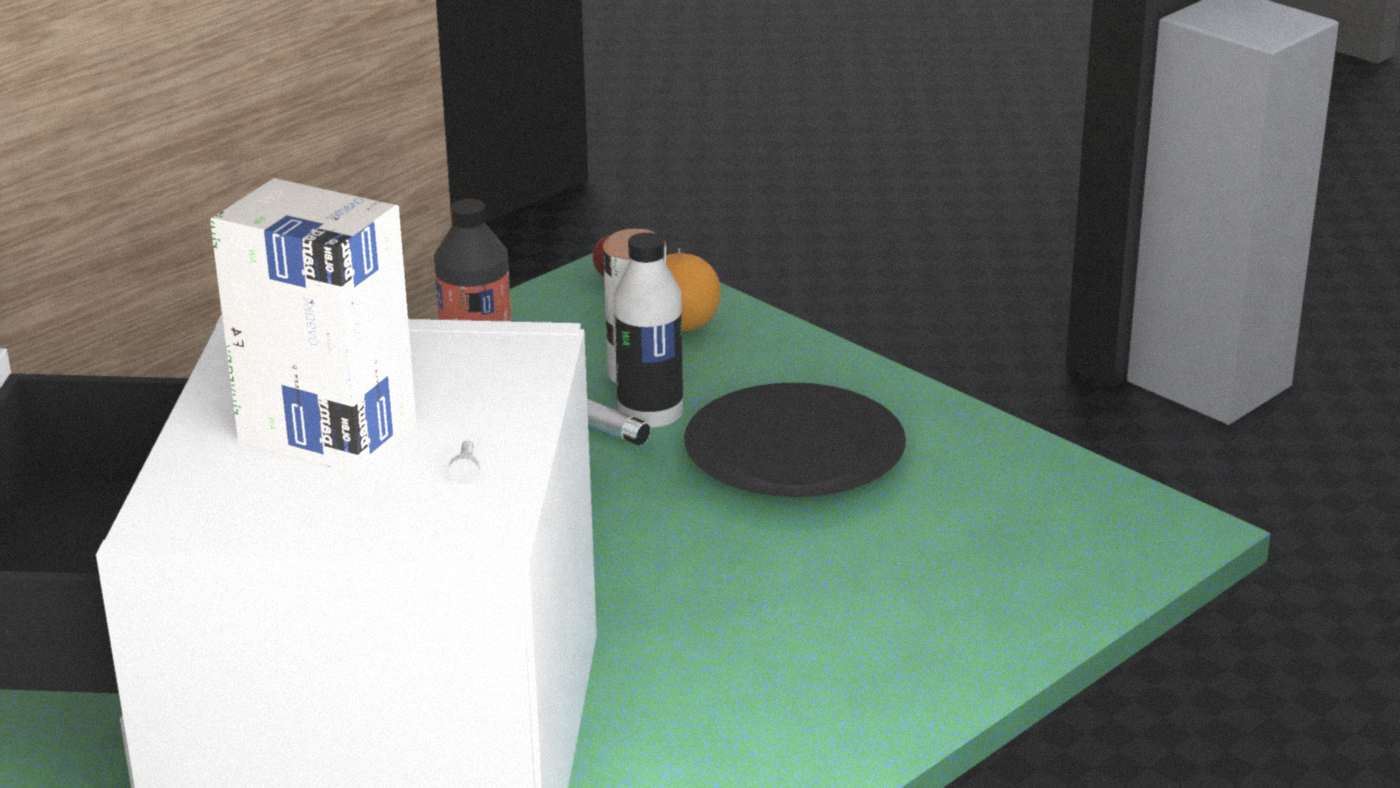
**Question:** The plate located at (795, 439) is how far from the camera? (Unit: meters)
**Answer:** Approx. 2.00m

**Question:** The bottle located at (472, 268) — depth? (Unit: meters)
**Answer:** Approx. 2.05m

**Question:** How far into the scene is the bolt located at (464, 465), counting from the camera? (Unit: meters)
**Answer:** Approx. 1.46m

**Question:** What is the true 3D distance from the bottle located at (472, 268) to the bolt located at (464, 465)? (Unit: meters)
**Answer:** Approx. 0.61m

